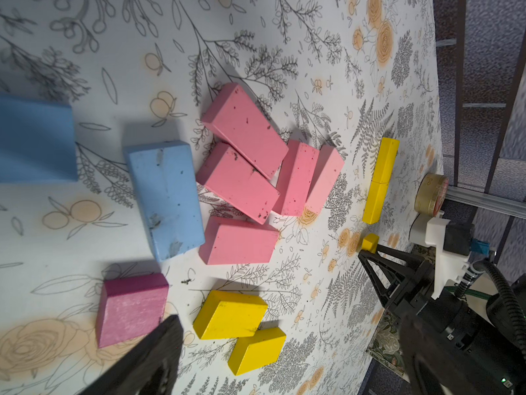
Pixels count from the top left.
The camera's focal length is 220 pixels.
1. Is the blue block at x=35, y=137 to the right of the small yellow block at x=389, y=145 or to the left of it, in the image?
left
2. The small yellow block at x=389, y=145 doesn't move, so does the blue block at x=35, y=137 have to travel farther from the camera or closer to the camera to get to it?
farther
